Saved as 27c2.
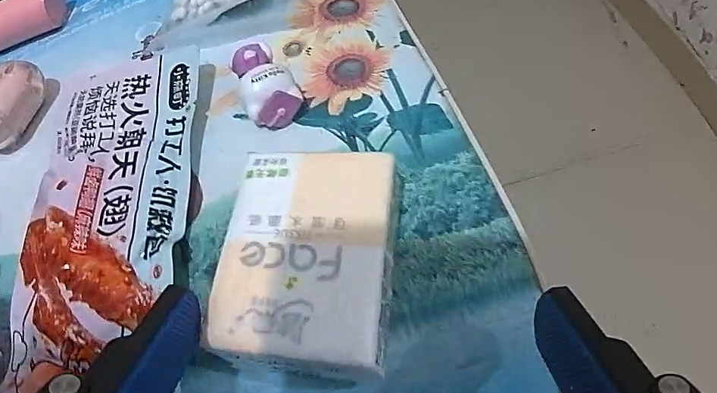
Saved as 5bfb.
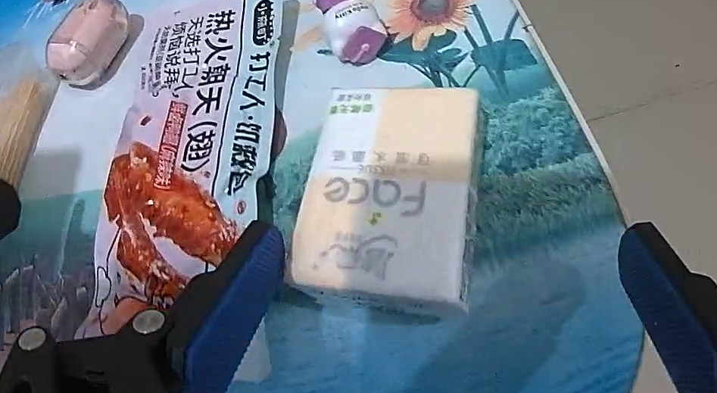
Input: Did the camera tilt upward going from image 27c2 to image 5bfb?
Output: no
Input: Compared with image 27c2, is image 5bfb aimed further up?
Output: no
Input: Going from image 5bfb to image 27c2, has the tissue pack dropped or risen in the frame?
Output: dropped
